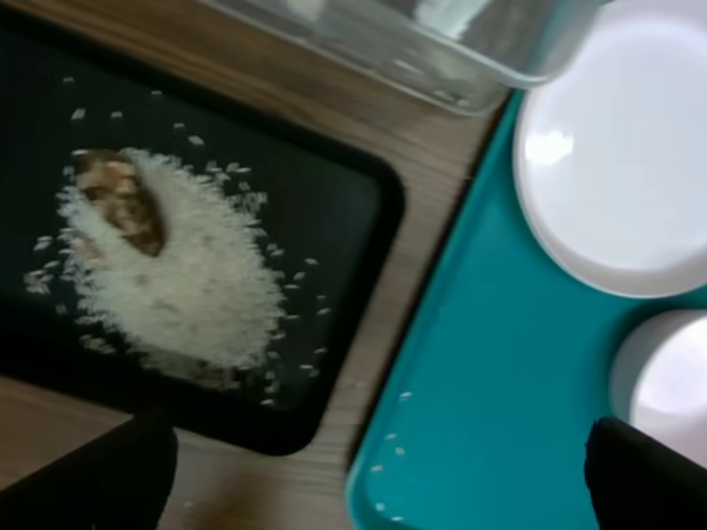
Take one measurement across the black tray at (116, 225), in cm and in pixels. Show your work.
Actual span ≈ 20.0 cm
Edges: (54, 390), (172, 77)
Apparent span = √((172 - 54)² + (390 - 77)²) = 335 px
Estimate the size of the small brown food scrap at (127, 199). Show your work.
Actual span ≈ 7.0 cm
Edges: (85, 152), (164, 242)
Apparent span = √((164 - 85)² + (242 - 152)²) = 120 px
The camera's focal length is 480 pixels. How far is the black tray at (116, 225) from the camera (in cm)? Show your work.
Depth = focal length · actual span / apparent span = 480 · 20.0 / 335 = 28.7 cm
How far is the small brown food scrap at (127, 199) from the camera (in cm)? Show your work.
Depth = focal length · actual span / apparent span = 480 · 7.0 / 120 = 28.0 cm
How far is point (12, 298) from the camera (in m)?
0.287
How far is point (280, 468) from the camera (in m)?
0.327
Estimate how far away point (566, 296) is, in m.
0.327
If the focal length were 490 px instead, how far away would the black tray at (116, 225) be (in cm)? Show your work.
Depth = focal length · actual span / apparent span = 490 · 20.0 / 335 = 29.3 cm
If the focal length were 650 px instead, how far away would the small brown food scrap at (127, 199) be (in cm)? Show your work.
Depth = focal length · actual span / apparent span = 650 · 7.0 / 120 = 37.9 cm
